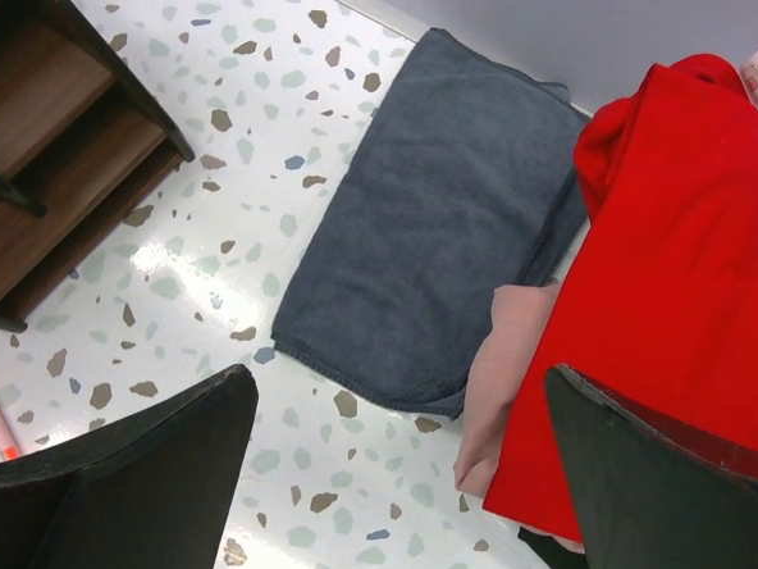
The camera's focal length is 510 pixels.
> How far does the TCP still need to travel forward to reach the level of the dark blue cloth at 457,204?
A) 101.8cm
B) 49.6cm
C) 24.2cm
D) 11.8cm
C) 24.2cm
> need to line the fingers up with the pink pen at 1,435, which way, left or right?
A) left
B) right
A) left
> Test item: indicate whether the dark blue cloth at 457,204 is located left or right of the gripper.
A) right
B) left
A) right
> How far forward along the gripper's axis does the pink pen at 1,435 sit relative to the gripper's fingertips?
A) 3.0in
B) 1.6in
A) 3.0in
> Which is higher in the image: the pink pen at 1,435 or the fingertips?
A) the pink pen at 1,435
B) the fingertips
B) the fingertips
